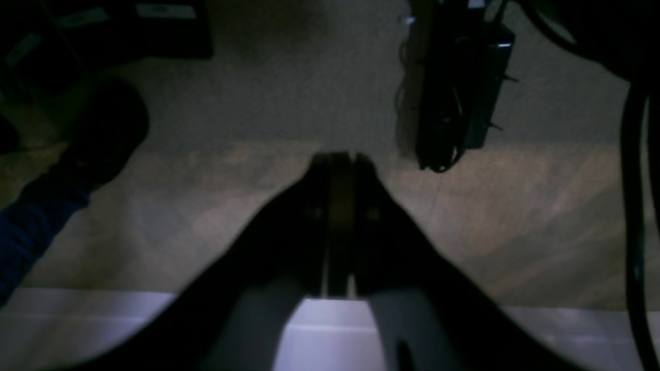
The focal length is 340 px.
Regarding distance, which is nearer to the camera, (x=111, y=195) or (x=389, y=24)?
(x=389, y=24)

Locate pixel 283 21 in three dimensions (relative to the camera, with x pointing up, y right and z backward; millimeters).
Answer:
(246, -69, -520)

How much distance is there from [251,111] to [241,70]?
0.074 meters

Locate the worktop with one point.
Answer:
[81,325]

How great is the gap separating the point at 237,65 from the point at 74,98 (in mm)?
308

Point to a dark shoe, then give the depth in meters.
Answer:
(106, 123), 0.584 meters

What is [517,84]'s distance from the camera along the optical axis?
1.847ft

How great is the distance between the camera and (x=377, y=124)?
2.036 ft

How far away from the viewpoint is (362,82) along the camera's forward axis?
1.885ft

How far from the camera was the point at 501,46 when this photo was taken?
47.9cm

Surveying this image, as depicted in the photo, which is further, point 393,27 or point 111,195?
point 111,195

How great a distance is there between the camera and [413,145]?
2.116 ft

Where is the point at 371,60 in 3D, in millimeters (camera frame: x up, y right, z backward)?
(198, 66, -549)

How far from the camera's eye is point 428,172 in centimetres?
68.5

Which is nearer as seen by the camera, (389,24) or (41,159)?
(389,24)

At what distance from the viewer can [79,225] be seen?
2.732 feet

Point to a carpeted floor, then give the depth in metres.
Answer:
(277, 92), 0.594 metres

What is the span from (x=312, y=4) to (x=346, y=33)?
63mm

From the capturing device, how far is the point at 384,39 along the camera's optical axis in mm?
529

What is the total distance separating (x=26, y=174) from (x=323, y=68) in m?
0.679
